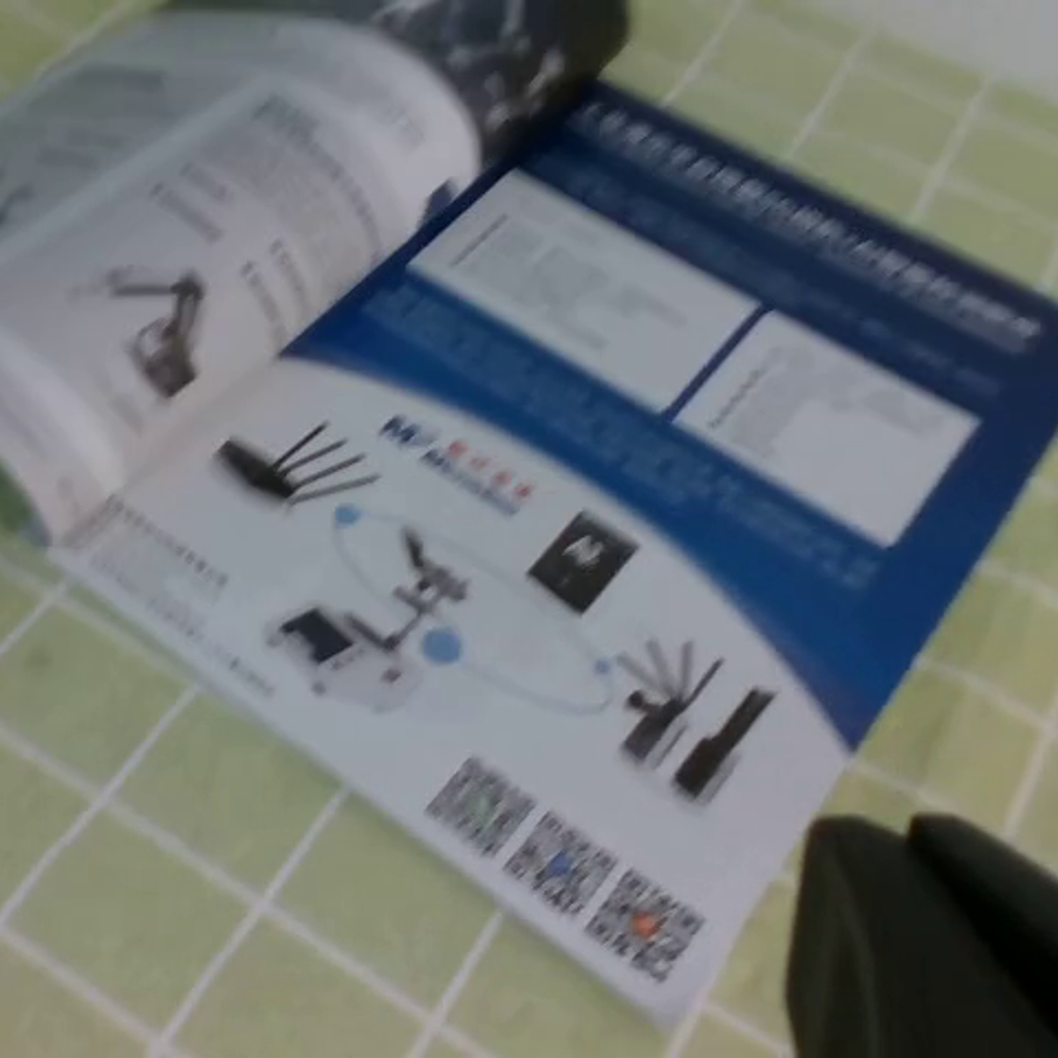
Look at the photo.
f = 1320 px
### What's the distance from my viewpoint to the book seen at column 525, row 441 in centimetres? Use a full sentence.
Looking through the camera, the book seen at column 525, row 441 is about 40.2 centimeters away.

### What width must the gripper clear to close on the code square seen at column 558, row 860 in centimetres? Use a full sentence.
Measured across, the code square seen at column 558, row 860 comes to 2.0 centimeters.

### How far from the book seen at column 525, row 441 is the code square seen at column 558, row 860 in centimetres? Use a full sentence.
From the code square seen at column 558, row 860 to the book seen at column 525, row 441 it is 13.2 centimeters.

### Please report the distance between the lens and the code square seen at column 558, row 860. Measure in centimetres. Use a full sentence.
The code square seen at column 558, row 860 appears at a camera distance of 33.0 centimeters.

